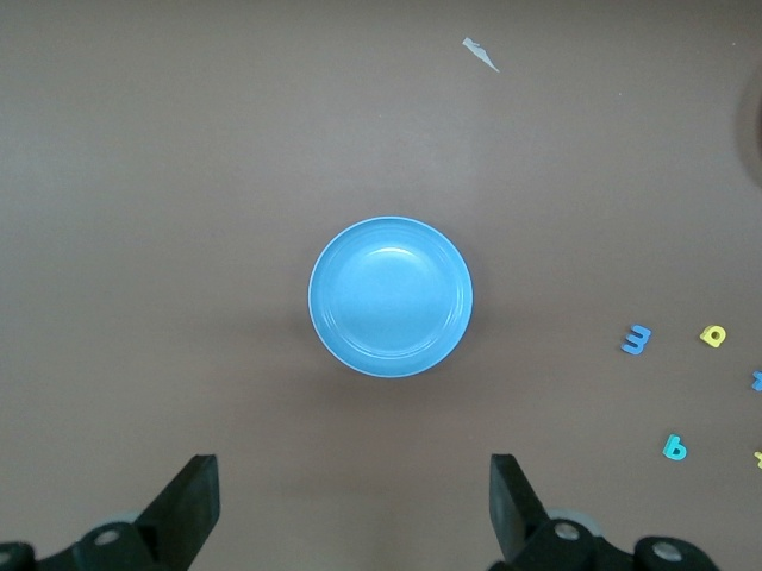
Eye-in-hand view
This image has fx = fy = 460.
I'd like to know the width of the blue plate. 19.7cm
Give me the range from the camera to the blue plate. 57.4cm
